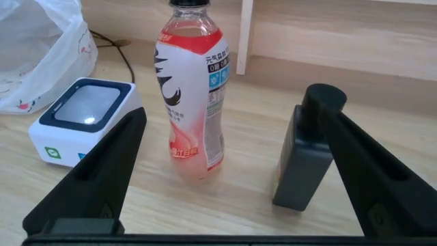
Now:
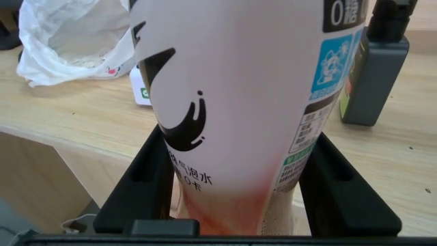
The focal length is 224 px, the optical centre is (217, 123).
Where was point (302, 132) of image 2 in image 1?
moved
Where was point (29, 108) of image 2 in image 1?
out of view
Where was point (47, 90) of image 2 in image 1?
out of view
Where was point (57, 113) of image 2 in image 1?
out of view
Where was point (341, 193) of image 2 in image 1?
on the gripper
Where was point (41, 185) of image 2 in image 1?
out of view
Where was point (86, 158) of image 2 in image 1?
out of view
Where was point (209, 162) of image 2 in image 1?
out of view
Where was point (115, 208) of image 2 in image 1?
on the gripper
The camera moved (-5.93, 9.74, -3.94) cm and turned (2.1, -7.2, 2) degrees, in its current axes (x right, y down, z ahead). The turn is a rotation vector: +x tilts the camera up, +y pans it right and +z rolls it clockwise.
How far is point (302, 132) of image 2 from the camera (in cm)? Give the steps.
Match in image 1: it moved, so can't triangulate
Depth ≈ 6.9 cm
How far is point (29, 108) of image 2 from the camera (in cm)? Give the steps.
Match in image 1: out of view, so can't triangulate
Depth ≈ 42.8 cm
